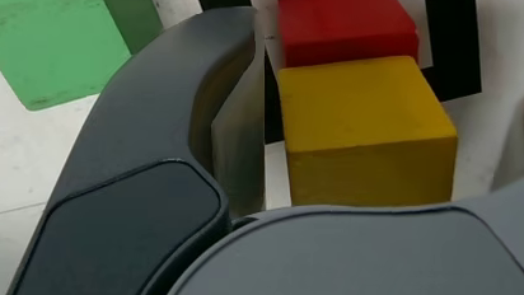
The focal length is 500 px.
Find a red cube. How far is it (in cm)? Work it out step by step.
Pixel: (345, 24)
Edges: (279, 27), (413, 23)
Size in pixels = √((413 - 279)² + (27 - 23)²) = 134 px
Real size ≈ 4.1 cm
Distance = focal length × real size / size in pixels = 500 × 4.1 / 134 = 15.3 cm
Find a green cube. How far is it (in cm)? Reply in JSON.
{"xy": [57, 17], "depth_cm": 14.1}
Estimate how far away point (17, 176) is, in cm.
22.2
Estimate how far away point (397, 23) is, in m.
0.150
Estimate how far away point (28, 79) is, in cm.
15.1
